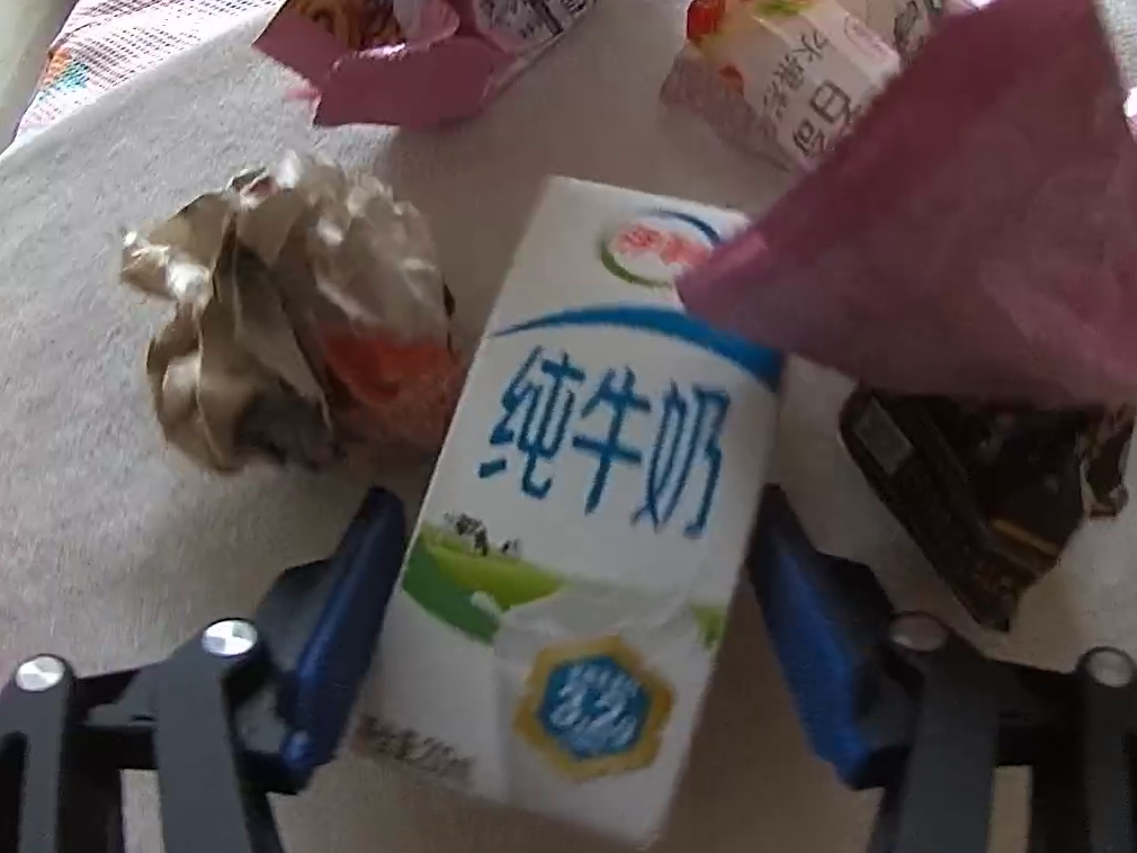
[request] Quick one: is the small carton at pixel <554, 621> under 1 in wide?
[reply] Nope
